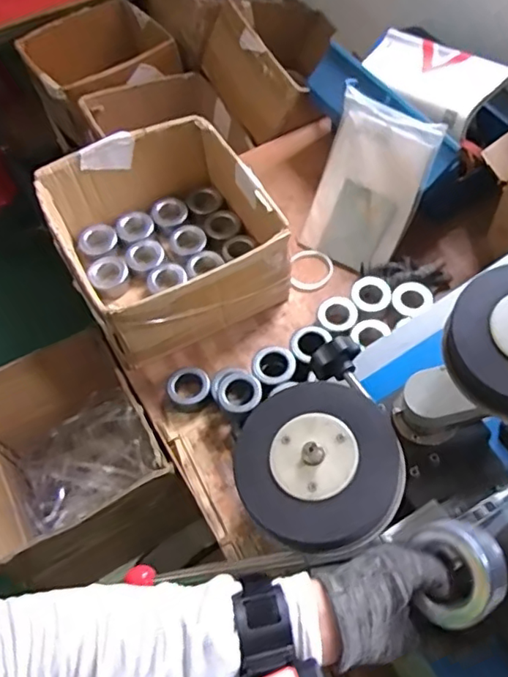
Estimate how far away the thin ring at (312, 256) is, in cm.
103.6
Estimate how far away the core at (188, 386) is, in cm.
91.1
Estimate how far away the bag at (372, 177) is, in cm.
98.8
